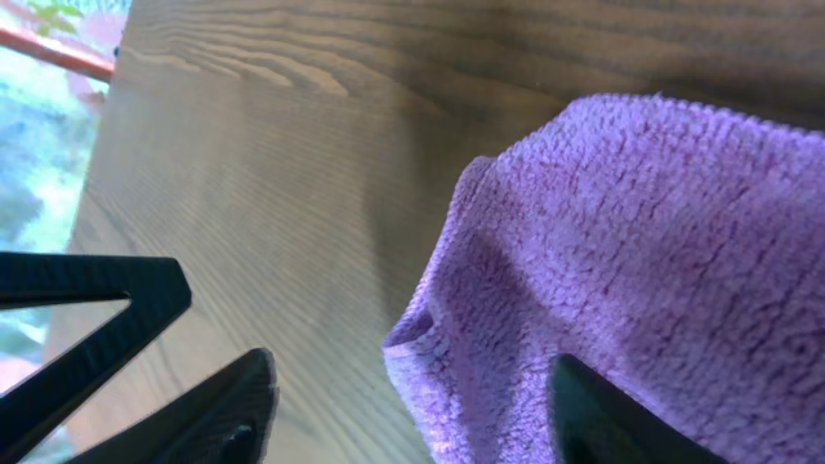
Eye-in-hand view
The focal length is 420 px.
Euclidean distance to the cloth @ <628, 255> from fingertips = 0.060 meters
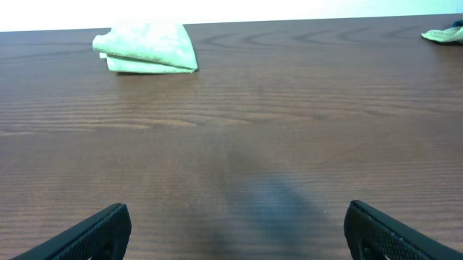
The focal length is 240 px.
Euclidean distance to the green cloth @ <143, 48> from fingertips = 0.357 meters
